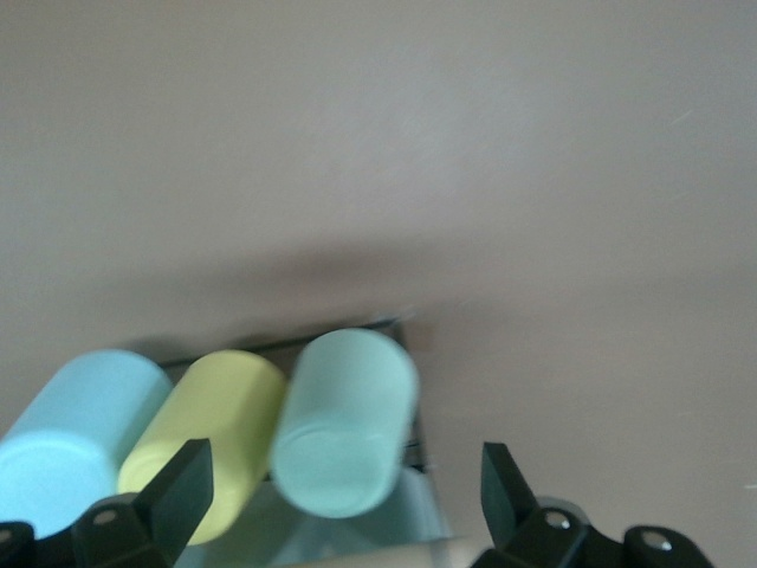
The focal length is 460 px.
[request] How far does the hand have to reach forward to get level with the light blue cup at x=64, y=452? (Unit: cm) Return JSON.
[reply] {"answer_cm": 3.8}
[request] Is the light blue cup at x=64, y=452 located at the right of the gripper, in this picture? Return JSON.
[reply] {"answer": false}
